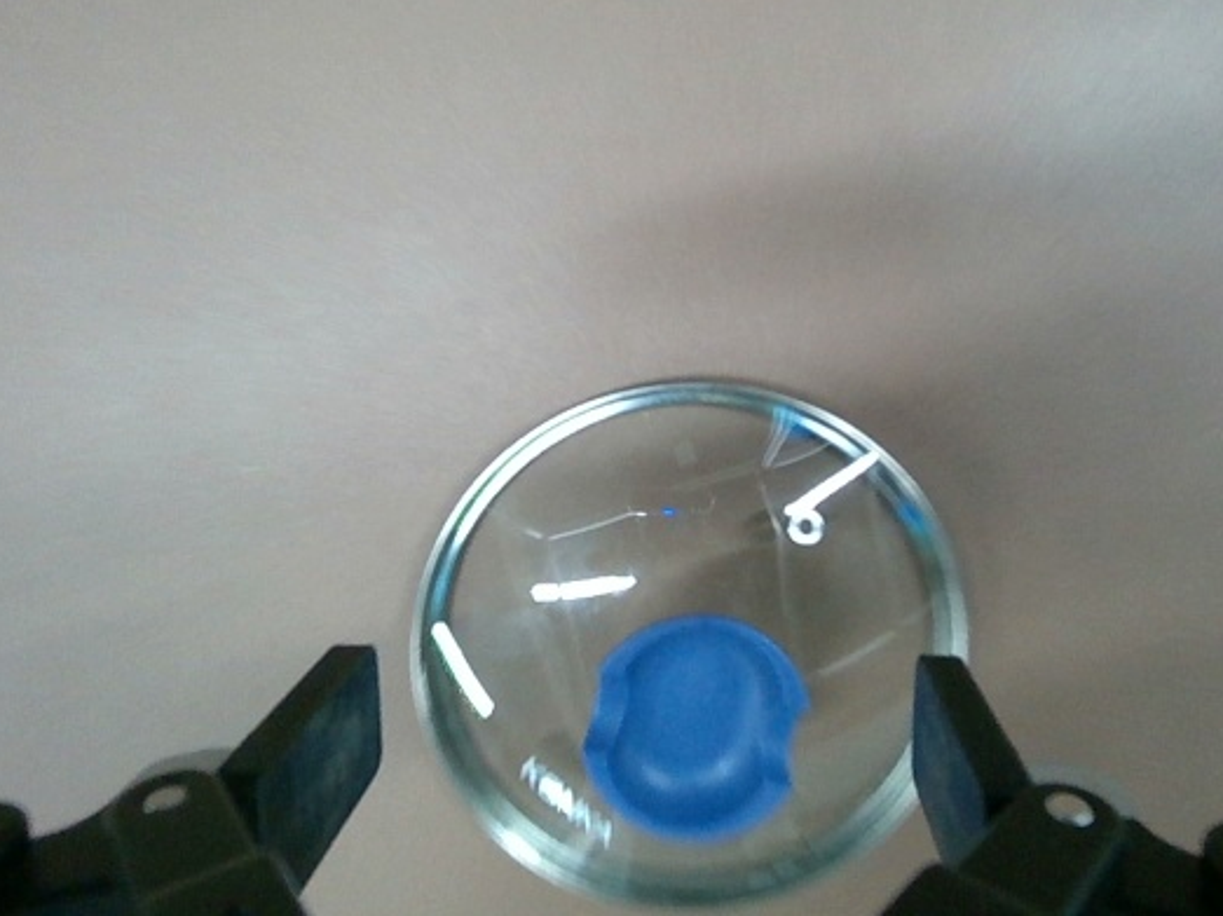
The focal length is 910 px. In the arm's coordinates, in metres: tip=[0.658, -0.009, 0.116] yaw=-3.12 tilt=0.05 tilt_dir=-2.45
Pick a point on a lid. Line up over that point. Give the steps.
Lid: pixel (741, 692)
Where the gripper would land: (658, 539)
Offset right in the picture ≈ 0.021 m
Offset up in the picture ≈ -0.027 m
Picture right, in the arm's axes = (cos(yaw), sin(yaw)) = (cos(-3.12), sin(-3.12)) = (-1.000, -0.022)
Picture up, in the arm's axes = (-sin(yaw), cos(yaw)) = (0.022, -1.000)
Move = offset right × picture right + offset up × picture up = 0.021 × (-1.000, -0.022) + (-0.027) × (0.022, -1.000) = (-0.022, 0.027) m
Target = tip + move = (0.658, -0.009) + (-0.022, 0.027) = (0.636, 0.018) m
Distance to move = √((-0.022)² + 0.027²) = 0.035 m
Lined up before moving (within 0.02 m)? 0.035 ≥ 0.02, so no
